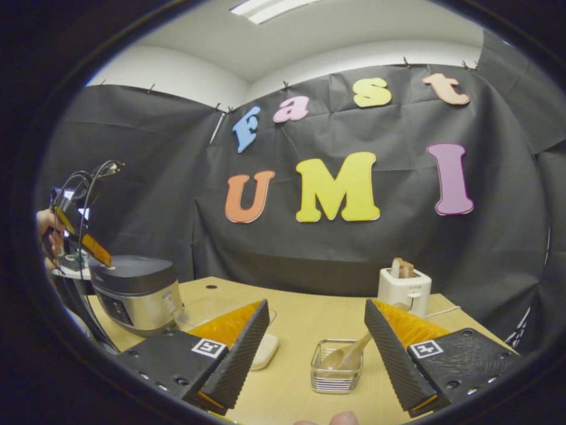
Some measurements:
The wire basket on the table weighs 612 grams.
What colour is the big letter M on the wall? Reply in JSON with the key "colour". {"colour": "yellow"}
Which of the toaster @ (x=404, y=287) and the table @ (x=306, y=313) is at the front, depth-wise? the toaster
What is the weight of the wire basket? The wire basket weighs 612 grams.
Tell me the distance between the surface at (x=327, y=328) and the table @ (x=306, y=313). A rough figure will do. 12 centimeters
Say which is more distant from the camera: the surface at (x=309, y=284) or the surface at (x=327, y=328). the surface at (x=309, y=284)
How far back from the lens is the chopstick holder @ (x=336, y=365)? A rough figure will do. 20 centimeters
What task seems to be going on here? Someone seems to be using a gripper to handle kitchen items on a table, though the exact task isn't clear.
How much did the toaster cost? The photo doesn't show what the toaster cost, so I can't tell.
